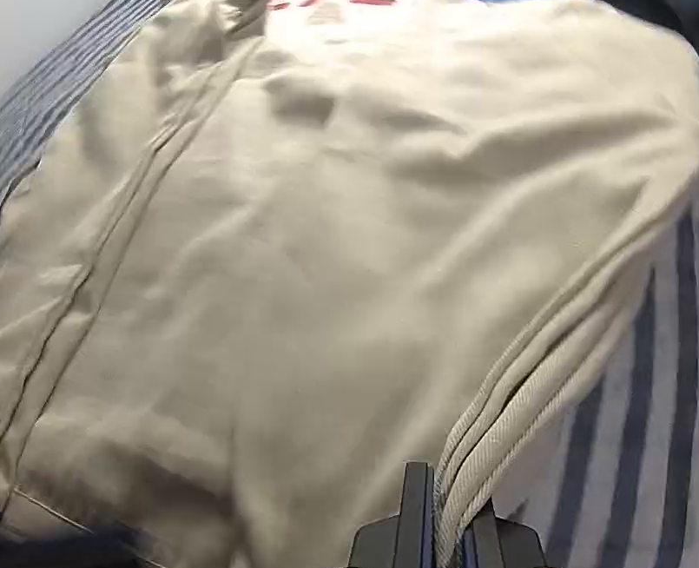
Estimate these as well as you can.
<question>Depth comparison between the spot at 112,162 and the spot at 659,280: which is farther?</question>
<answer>spot at 112,162</answer>
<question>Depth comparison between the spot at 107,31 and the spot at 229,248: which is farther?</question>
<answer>spot at 107,31</answer>
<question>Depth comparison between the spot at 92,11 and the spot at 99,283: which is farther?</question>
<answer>spot at 92,11</answer>
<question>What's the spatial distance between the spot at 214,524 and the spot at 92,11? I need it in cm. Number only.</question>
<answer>73.9</answer>
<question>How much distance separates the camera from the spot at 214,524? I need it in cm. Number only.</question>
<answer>18.4</answer>
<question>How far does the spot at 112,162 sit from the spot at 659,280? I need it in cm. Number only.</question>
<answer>33.4</answer>
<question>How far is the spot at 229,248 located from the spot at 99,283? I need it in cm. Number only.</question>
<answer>8.4</answer>
